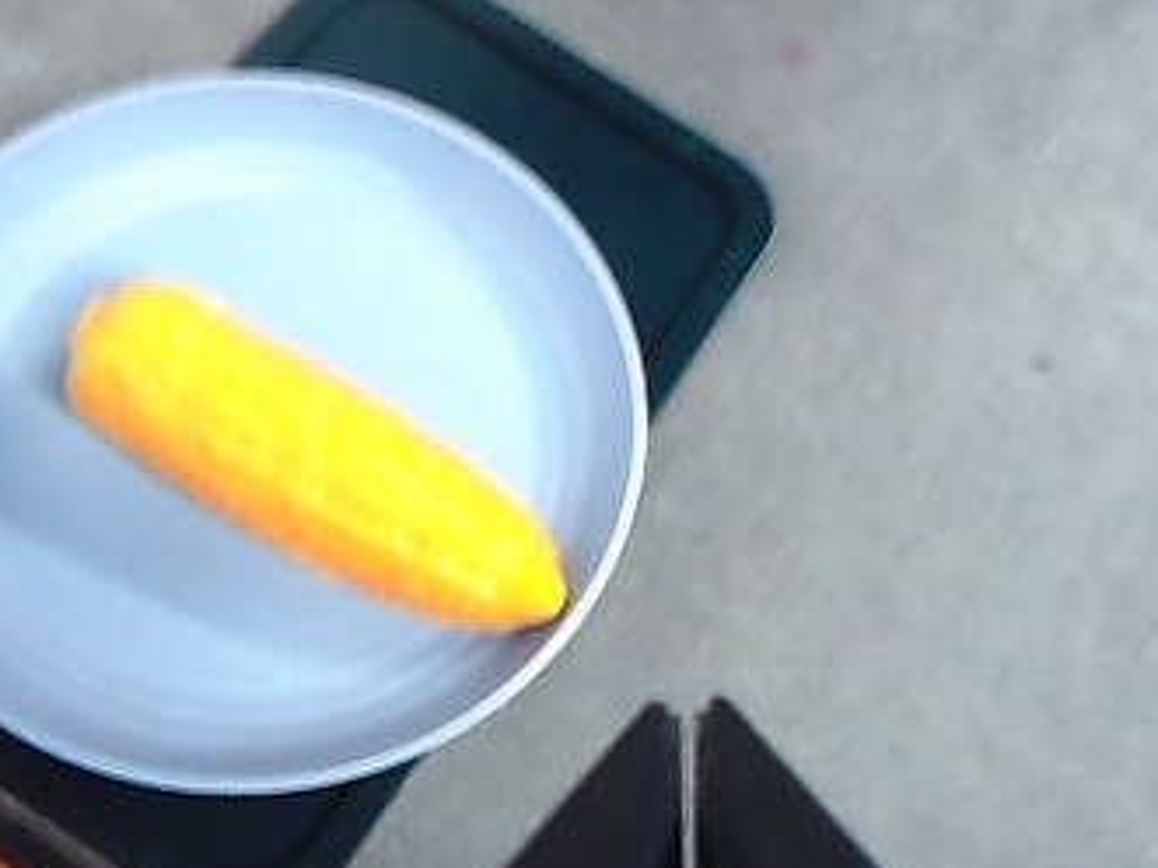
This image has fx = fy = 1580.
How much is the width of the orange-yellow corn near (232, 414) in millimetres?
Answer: 43 millimeters
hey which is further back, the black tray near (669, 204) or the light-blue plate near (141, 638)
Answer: The black tray
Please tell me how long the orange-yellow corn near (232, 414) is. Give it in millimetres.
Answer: 139 millimeters
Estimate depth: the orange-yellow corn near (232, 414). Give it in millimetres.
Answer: 391 millimeters
